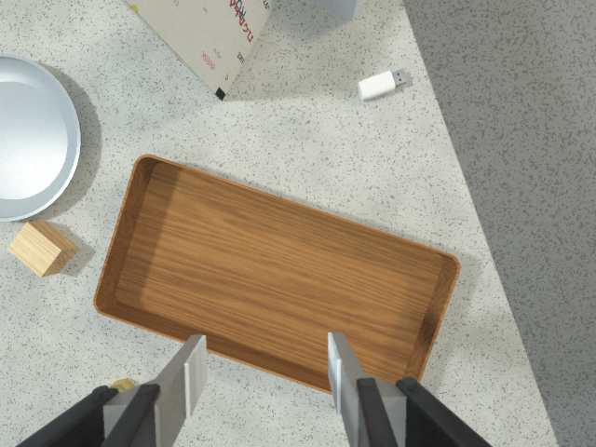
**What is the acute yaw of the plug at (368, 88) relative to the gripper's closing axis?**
Approximately 18°.

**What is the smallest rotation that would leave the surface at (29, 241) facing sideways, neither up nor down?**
Approximately 90°.

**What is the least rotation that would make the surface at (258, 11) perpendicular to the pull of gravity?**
Approximately 79°.

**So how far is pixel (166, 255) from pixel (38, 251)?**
Approximately 11.2 cm.

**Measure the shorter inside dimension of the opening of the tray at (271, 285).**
Approximately 14.3 cm.

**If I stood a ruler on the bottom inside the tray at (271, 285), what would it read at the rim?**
Approximately 2.6 cm.

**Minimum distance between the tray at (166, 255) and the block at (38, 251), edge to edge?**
Approximately 4.7 cm.

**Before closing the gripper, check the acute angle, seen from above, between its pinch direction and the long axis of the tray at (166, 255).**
Approximately 19°.

